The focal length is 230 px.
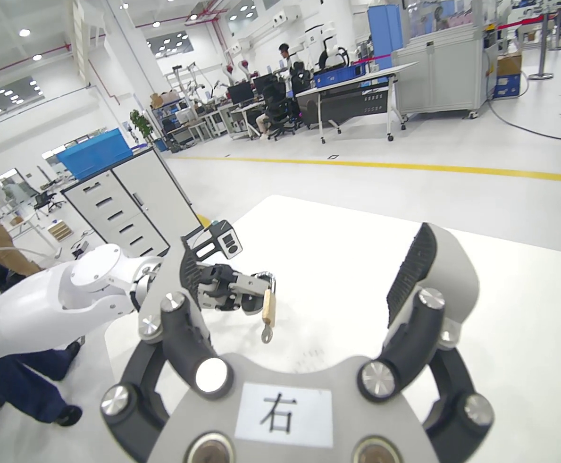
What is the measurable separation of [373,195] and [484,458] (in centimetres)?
181.9

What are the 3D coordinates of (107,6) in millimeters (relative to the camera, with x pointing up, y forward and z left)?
(4191, 3725, 3243)

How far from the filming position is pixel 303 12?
17.105 ft

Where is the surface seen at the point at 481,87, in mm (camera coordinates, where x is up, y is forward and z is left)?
(1525, 2130, -2125)

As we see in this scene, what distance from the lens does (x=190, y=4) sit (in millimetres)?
5220

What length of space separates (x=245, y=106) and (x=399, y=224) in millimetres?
5254

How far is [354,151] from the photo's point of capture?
104.06 inches

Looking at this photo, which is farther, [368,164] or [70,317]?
[368,164]

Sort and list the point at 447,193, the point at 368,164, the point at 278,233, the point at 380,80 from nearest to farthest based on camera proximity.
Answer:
the point at 278,233
the point at 447,193
the point at 368,164
the point at 380,80

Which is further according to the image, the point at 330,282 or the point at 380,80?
the point at 380,80

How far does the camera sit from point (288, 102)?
4.43 metres

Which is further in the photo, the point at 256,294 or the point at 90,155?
the point at 90,155

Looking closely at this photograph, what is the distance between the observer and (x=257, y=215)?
700mm

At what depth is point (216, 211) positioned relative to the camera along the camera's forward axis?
272.0cm

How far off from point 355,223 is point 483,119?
2.82 meters

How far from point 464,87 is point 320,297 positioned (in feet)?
10.30

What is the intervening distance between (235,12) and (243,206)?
6.43m

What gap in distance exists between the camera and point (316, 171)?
260.8 cm

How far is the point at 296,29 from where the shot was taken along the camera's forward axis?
5428mm

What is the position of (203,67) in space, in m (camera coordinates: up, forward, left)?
(4.503, 5.971, 2.094)

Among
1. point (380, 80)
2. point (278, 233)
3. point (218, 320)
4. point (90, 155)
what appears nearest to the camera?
point (218, 320)

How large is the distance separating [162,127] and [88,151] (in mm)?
4319

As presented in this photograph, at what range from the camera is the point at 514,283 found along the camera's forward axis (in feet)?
0.95
